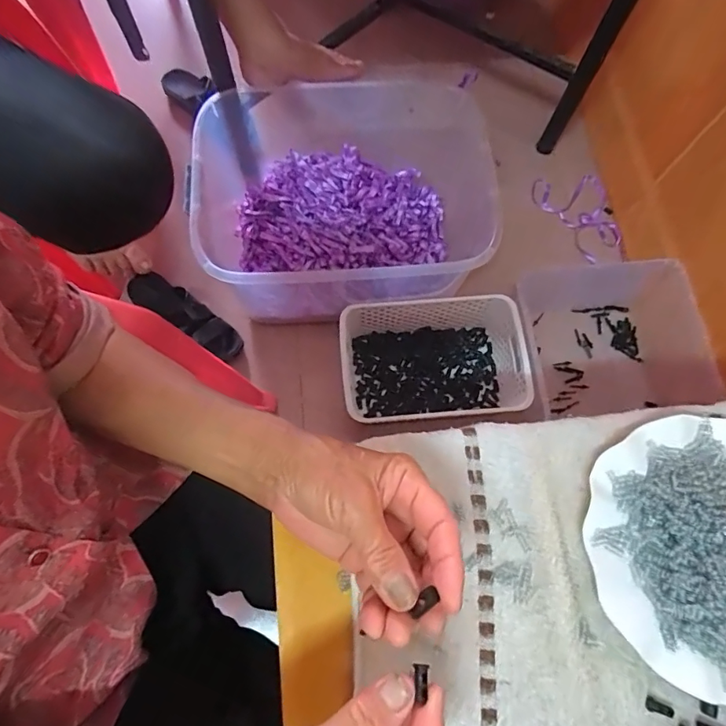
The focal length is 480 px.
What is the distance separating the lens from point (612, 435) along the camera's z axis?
372 mm

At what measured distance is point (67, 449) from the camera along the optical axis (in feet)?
1.06

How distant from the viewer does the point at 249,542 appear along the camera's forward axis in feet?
1.64

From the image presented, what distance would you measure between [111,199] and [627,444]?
51.6cm

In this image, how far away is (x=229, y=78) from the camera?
2.500ft

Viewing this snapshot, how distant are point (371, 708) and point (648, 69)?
1.08 metres

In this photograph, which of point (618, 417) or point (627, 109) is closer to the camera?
point (618, 417)

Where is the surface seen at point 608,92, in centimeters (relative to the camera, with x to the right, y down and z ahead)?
(48.4, -53.4, 93.9)

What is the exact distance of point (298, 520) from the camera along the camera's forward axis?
0.30m

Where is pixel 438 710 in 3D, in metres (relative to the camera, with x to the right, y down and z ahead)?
(0.037, 0.170, 0.233)

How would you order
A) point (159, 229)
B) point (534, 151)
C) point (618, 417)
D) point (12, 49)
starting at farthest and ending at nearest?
point (534, 151) > point (159, 229) > point (12, 49) > point (618, 417)

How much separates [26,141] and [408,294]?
0.56 m

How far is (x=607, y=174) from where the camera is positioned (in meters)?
1.02

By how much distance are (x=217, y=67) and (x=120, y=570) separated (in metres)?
0.74

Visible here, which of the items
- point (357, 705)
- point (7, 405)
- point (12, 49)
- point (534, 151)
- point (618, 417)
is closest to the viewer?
point (357, 705)

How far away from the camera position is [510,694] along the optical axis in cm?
32.0

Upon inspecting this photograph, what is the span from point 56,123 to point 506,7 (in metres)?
1.01

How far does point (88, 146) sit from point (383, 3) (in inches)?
30.12

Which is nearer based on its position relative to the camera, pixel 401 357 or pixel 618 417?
pixel 618 417

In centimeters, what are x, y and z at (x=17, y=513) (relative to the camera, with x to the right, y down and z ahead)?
(-21.8, 9.5, 30.1)

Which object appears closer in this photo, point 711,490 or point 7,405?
point 7,405

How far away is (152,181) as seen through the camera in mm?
467

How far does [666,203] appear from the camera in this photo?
3.223 ft
